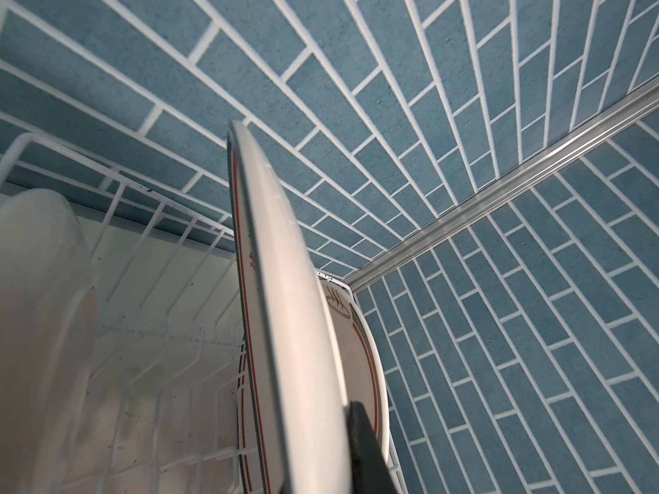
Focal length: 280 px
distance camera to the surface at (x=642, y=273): 40.5 cm
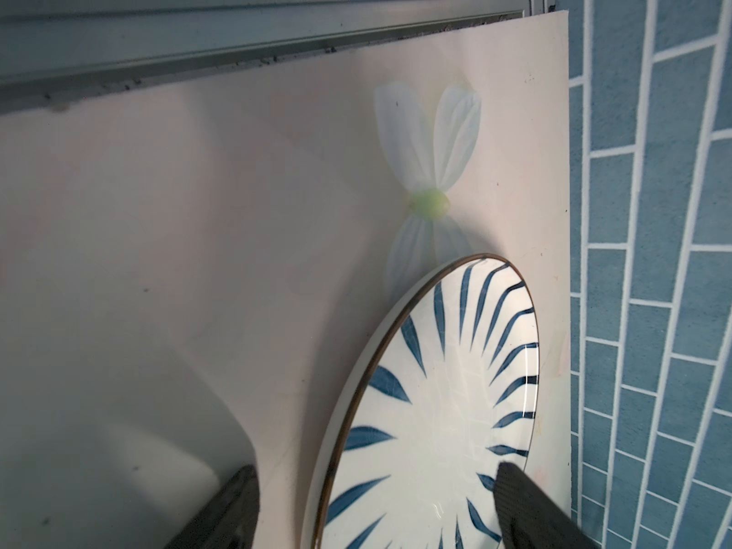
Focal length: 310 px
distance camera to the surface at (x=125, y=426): 7.2 cm
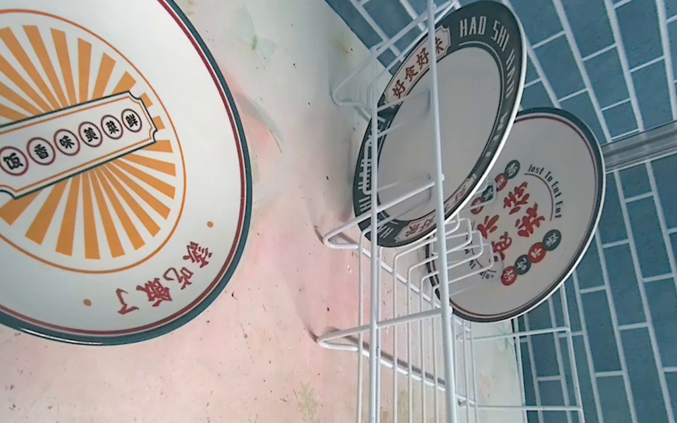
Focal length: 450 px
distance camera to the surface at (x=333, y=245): 39.1 cm
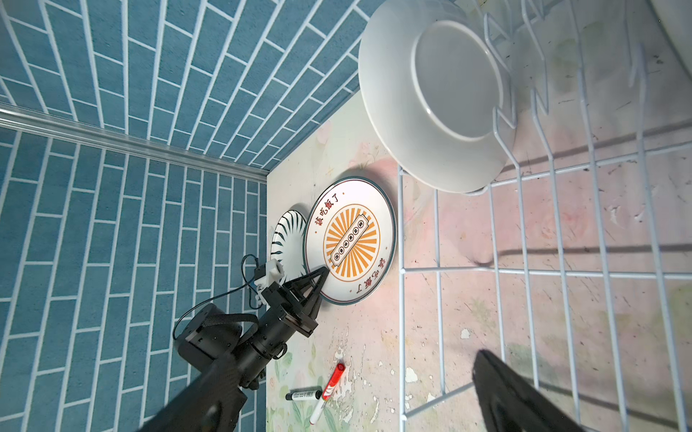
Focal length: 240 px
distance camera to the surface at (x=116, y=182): 58.7 cm
